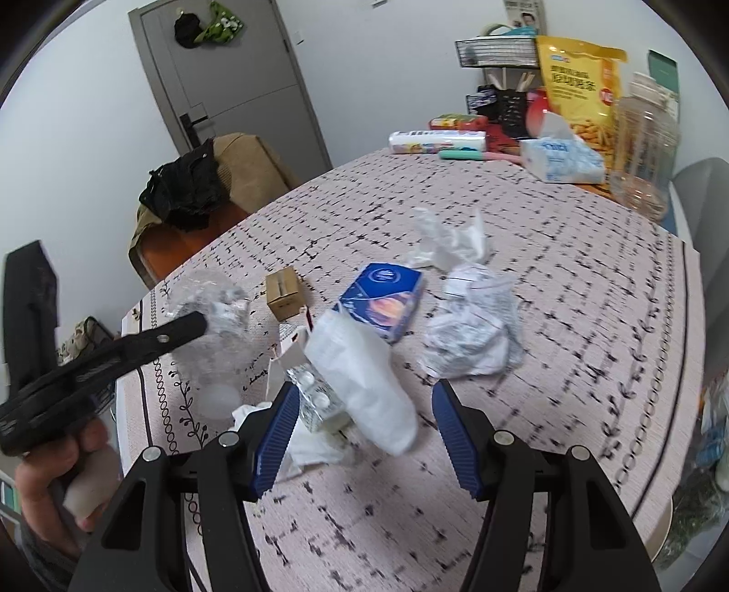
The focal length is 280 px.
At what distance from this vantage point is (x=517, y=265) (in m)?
0.240

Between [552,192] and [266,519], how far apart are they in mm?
500

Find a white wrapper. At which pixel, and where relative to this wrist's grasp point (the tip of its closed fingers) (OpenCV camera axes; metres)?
[364, 378], offset (-0.001, -0.005, 0.003)

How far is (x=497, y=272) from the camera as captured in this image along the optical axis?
9.49 inches

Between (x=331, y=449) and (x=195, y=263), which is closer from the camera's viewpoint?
(x=331, y=449)

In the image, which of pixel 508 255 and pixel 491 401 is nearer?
pixel 491 401

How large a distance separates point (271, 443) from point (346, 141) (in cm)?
177.2

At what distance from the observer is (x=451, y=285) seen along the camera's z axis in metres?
0.168

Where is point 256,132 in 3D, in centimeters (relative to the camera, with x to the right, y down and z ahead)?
(-65.6, -109.4, 134.9)

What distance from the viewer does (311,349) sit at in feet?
0.465

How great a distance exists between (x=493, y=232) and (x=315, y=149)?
179.1cm

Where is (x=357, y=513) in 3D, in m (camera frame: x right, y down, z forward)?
(-0.004, 0.121, 0.137)

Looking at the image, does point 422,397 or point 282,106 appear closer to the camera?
point 422,397

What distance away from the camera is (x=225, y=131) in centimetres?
122.7

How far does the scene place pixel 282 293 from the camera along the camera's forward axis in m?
0.251

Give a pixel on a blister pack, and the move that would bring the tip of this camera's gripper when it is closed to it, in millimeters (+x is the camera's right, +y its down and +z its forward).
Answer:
[315, 401], offset (-30, 16, 30)

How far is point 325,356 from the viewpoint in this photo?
138mm

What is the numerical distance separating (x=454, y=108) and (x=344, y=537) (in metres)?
1.206

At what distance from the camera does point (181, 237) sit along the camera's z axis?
69.7 cm
